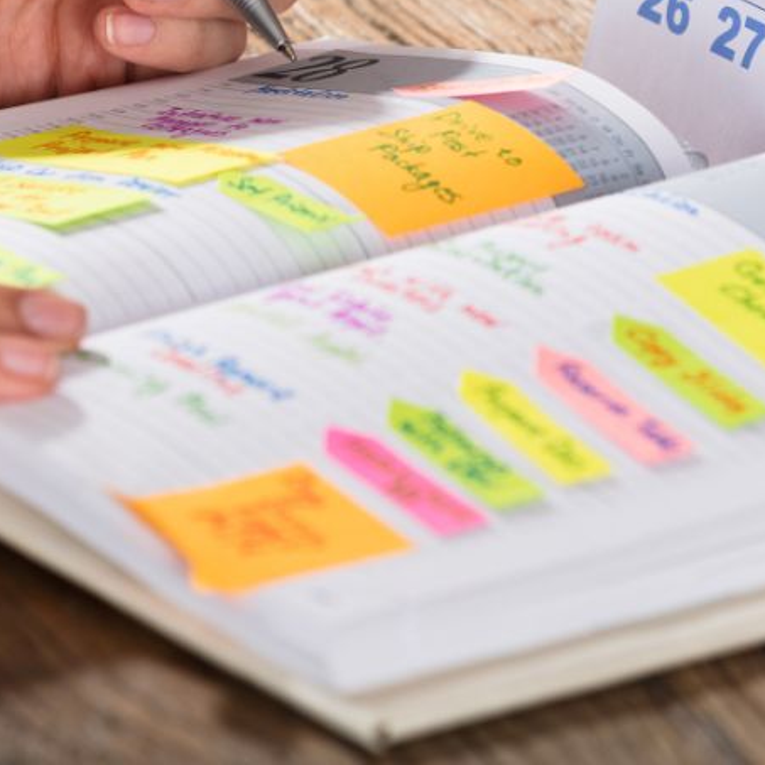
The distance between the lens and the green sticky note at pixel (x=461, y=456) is 0.73 m.
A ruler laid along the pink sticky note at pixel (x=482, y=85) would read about 0.04 m.
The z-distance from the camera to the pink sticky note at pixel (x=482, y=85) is 0.89 m.
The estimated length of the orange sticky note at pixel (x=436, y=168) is 0.06 m.
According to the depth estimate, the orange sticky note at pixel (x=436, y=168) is 0.84 m from the camera.
